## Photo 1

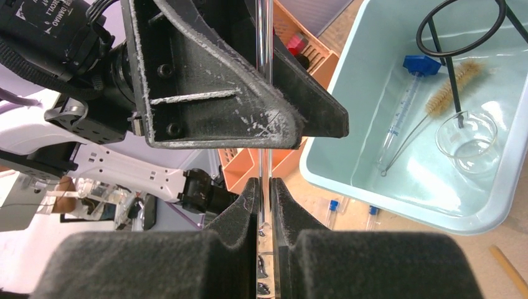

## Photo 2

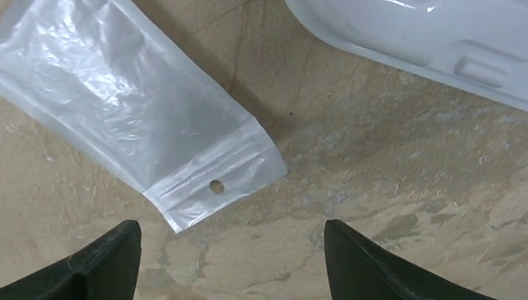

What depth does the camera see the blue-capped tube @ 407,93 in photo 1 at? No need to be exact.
17 in

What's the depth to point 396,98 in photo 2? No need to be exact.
6 in

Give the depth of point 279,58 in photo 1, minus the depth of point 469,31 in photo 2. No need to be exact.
1 in

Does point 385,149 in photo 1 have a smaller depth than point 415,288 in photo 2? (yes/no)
No

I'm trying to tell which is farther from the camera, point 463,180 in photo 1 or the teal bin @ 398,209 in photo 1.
Point 463,180 in photo 1

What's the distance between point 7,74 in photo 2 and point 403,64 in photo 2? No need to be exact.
5 in

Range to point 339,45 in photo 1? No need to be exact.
24 in

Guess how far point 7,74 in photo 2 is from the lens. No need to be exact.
5 in

